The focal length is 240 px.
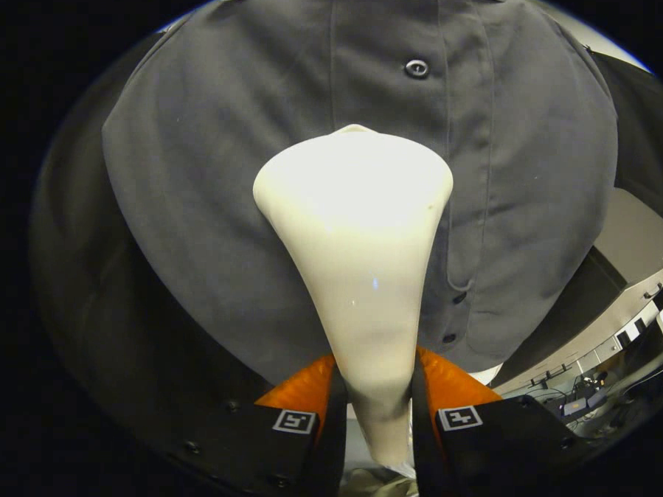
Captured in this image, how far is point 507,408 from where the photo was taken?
5.0cm

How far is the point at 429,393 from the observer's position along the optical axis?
0.265 feet

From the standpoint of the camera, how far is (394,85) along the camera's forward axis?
10.0cm

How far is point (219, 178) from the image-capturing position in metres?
0.132

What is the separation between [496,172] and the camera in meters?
0.128

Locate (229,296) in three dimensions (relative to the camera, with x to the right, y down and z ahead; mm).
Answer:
(-85, 43, 183)

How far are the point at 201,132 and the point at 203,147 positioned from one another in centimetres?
1.1

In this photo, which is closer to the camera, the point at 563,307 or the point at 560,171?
the point at 560,171

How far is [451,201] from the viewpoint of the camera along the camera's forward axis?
140mm

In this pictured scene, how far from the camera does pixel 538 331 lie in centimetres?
28.0

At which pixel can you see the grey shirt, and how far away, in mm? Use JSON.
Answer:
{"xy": [209, 164], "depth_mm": 126}

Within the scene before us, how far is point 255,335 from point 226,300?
0.181 feet

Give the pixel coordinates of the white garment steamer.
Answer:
(359, 251)

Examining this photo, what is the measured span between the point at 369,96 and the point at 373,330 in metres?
0.140

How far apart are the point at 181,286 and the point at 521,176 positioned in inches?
11.17

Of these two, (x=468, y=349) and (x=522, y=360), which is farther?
(x=522, y=360)

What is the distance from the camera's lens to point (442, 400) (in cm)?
7.3

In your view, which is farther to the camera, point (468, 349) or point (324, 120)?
point (468, 349)

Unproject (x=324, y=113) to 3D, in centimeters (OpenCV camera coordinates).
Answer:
(-0.8, -8.8, 11.8)
